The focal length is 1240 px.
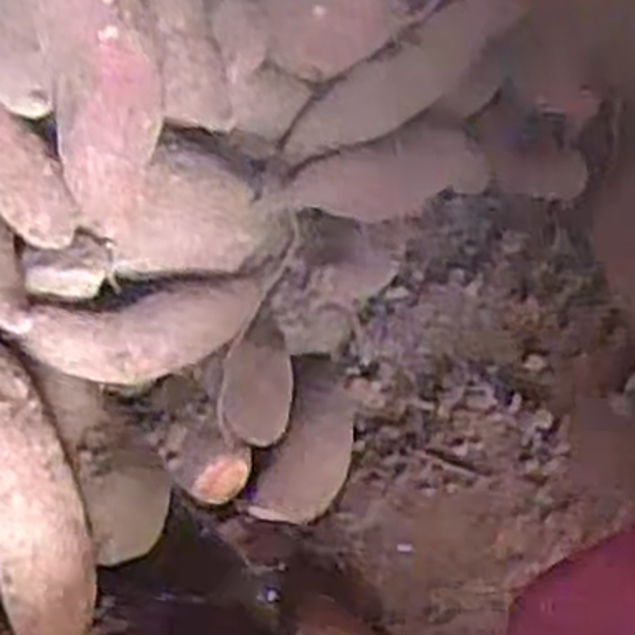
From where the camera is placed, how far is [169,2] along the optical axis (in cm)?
53.5

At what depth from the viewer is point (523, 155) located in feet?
2.173

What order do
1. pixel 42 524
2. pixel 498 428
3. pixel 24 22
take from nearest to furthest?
1. pixel 42 524
2. pixel 24 22
3. pixel 498 428

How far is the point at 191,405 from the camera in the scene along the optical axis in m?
0.561

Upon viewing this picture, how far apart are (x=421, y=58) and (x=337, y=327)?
0.134m

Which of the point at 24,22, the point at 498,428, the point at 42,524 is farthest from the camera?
the point at 498,428

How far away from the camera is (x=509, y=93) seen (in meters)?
0.650

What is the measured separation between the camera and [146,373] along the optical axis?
1.746 ft

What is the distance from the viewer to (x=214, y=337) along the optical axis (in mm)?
535

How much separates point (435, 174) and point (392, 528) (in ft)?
0.606

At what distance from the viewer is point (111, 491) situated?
507mm

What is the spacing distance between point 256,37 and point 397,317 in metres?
0.154

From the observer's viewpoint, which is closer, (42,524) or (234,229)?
(42,524)

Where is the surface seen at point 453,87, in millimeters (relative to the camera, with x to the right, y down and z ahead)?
(67, -113, 621)

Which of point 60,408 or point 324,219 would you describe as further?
point 324,219

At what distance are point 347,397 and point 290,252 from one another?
7.4 centimetres

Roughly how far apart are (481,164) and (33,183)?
245 millimetres

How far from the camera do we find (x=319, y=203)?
0.579 meters

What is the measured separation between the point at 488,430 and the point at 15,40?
271 mm

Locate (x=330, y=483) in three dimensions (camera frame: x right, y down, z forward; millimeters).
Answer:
(6, 74, 552)

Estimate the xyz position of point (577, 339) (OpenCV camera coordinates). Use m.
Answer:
(0.128, 0.011, 0.609)

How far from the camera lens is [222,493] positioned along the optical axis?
551 mm

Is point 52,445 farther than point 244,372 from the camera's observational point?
No
